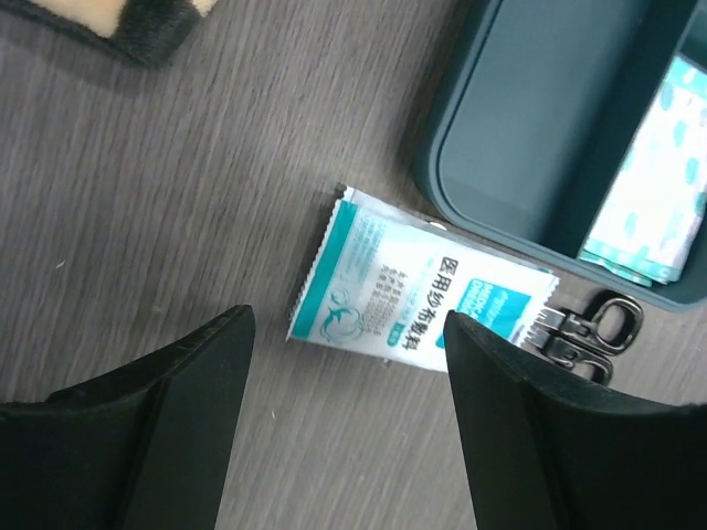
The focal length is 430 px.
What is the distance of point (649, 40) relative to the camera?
17.4cm

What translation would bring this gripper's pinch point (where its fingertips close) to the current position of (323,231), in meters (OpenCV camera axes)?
(-0.010, -0.031, 0.023)

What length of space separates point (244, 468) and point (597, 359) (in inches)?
6.99

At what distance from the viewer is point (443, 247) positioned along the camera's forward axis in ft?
0.561

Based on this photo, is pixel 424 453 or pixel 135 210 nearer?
pixel 135 210

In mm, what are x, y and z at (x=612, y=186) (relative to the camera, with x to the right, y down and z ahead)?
(102, -32, 170)

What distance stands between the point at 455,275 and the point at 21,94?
163 mm

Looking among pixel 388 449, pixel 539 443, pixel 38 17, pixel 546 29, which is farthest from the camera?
pixel 388 449

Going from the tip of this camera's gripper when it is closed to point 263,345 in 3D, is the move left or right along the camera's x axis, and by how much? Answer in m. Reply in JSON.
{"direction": "left", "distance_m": 0.035}

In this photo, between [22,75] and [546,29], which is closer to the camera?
[22,75]

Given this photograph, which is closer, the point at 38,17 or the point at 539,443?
the point at 539,443

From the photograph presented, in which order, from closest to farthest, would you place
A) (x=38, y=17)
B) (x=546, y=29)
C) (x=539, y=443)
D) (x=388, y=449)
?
(x=539, y=443), (x=38, y=17), (x=546, y=29), (x=388, y=449)

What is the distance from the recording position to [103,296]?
0.159 m

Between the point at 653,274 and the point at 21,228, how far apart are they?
26.4 centimetres

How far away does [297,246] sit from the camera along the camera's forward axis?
17.1 centimetres

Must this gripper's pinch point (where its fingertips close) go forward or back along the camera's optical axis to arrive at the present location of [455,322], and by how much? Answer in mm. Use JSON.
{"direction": "back", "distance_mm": 18}

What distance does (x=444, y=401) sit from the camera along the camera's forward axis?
0.207m

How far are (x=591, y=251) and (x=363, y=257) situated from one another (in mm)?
104

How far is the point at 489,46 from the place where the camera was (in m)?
0.169

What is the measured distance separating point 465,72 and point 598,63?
0.079 meters

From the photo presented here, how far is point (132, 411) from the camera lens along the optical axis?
6.7cm

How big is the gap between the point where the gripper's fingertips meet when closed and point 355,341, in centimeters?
3.4

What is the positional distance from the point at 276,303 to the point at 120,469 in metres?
0.112

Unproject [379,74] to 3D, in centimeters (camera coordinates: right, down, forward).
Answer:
(1.0, -7.2, 16.3)

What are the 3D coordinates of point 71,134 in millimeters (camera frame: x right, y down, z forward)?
(-95, -45, 144)

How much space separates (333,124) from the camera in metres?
0.163

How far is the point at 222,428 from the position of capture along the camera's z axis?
0.375 feet
